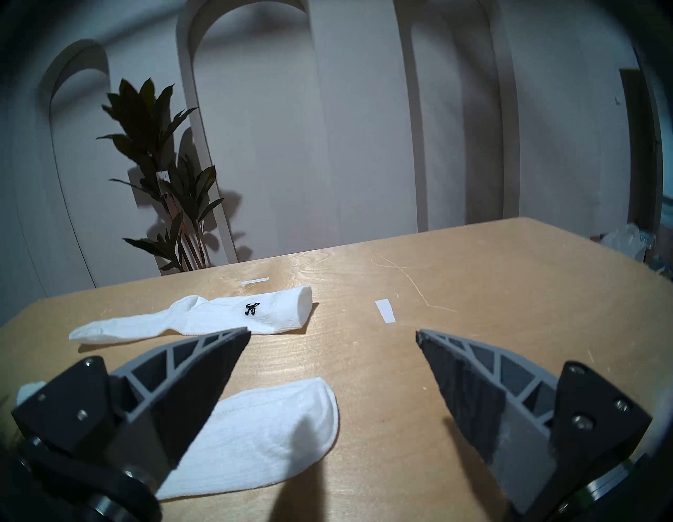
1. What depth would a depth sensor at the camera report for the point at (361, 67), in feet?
4.4 ft
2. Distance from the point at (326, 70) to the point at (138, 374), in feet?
5.5 ft
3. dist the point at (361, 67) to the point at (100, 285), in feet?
8.2 ft
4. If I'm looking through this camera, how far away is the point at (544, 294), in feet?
0.8 ft
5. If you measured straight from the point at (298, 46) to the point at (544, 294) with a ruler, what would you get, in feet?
6.1 ft
